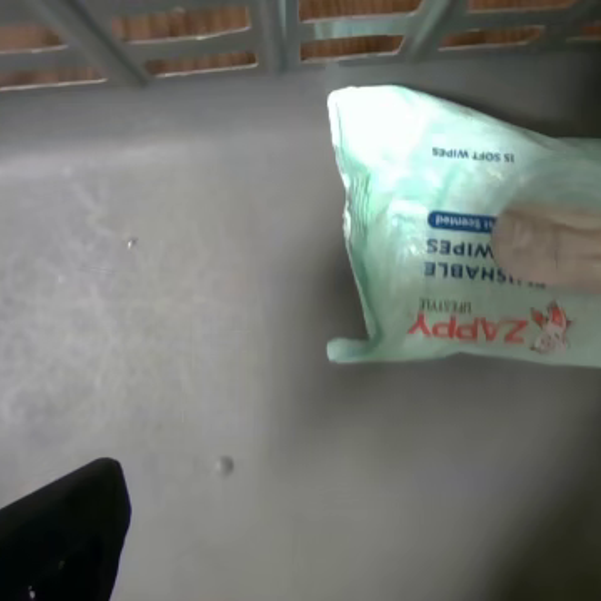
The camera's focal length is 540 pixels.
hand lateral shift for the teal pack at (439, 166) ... 1.6 centimetres right.
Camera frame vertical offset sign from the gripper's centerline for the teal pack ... Up.
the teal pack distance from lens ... 14.4 centimetres.
